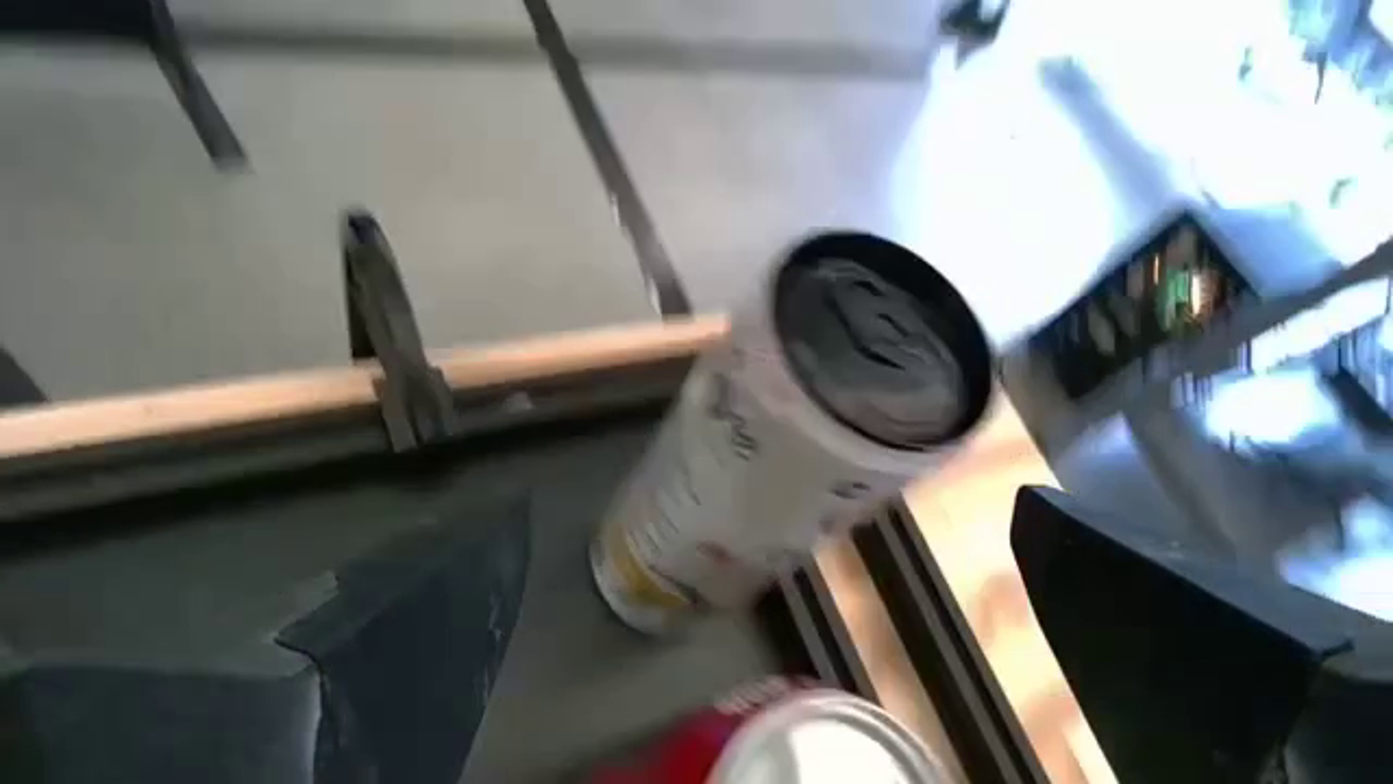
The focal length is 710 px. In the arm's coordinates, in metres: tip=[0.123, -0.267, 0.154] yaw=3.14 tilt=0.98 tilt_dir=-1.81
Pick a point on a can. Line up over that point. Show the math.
Can: pixel (830, 403)
Where the gripper would land: (579, 707)
Error right in the picture ≈ 0.024 m
Error up in the picture ≈ 0.039 m
Picture right, in the arm's axes = (cos(yaw), sin(yaw)) = (cos(3.14), sin(3.14)) = (-1.000, 0.002)
Picture up, in the arm's axes = (-sin(yaw), cos(yaw)) = (-0.002, -1.000)
Move = error right · picture right + error up · picture up = 0.024 · (-1.000, 0.002) + 0.039 · (-0.002, -1.000) = (-0.024, -0.039) m
Target = tip + move = (0.123, -0.267) + (-0.024, -0.039) = (0.099, -0.306) m
Length of the move = √((-0.024)² + (-0.039)²) = 0.046 m
Lined up to begin with (within 0.02 m)? 0.046 ≥ 0.02, so no
